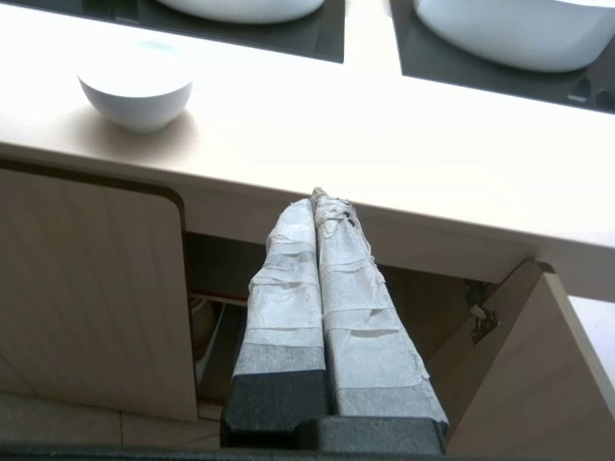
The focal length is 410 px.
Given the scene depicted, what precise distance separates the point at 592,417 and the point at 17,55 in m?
0.707

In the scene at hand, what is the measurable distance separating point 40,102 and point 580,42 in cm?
72.7

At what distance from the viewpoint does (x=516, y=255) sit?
18.26 inches

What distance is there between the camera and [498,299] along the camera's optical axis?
20.64 inches

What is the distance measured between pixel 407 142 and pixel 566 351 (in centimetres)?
27.1

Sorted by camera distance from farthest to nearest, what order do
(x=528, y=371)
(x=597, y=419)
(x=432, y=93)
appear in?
(x=432, y=93) > (x=528, y=371) > (x=597, y=419)

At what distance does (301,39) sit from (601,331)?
85.6 centimetres

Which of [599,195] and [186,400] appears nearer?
[599,195]

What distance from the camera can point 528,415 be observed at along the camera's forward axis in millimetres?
459

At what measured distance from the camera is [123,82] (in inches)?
16.69

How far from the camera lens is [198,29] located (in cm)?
57.9

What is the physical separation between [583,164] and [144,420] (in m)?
1.106

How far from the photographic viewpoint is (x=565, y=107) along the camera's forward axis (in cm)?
61.7

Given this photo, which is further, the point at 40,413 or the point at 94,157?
the point at 40,413

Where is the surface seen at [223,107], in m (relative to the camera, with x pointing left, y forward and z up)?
(0.098, 0.470, 0.141)

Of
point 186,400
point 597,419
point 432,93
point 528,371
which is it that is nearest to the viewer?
point 597,419

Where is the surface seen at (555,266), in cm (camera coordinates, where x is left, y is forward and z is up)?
(-27.2, 47.1, -4.0)

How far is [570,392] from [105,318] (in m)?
0.616

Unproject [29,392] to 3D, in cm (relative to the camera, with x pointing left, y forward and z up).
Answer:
(71.1, 100.1, -41.6)

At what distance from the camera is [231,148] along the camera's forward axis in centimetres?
42.8

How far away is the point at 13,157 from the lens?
1.292 feet

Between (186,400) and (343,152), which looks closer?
(343,152)

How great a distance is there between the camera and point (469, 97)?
589 millimetres
